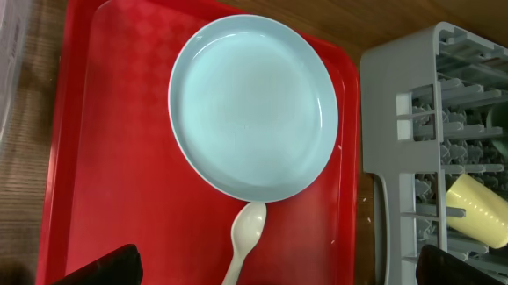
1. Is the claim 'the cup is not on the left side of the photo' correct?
yes
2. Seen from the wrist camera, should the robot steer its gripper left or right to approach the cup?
right
